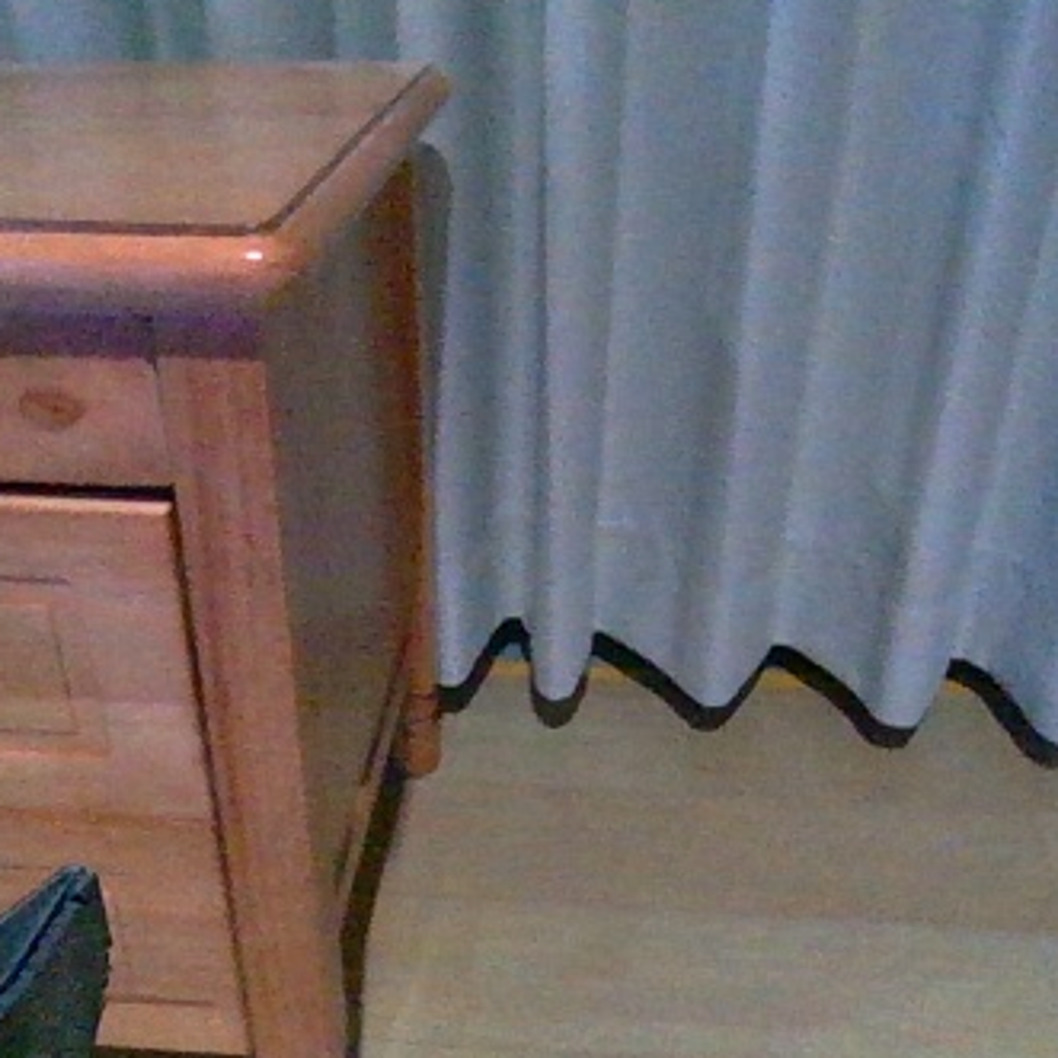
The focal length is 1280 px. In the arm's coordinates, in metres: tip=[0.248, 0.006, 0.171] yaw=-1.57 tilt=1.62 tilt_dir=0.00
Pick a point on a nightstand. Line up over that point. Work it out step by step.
Nightstand: pixel (225, 487)
Going straight down, the gripper lands: below the image
Offset right in the image ≈ -0.116 m
Offset up in the image ≈ 0.355 m
Image right, in the arm's axes = (cos(yaw), sin(yaw)) = (cos(-1.57), sin(-1.57)) = (0.001, -1.000)
Image up, in the arm's axes = (-sin(yaw), cos(yaw)) = (1.000, 0.001)
Move = offset right · image right + offset up · image up = -0.116 · (0.001, -1.000) + 0.355 · (1.000, 0.001) = (0.355, 0.116) m
Target = tip + move = (0.248, 0.006) + (0.355, 0.116) = (0.603, 0.122) m
Length of the move = √(0.355² + 0.116²) = 0.373 m
Lined up before the move (within 0.02 m)? 0.373 ≥ 0.02, so no
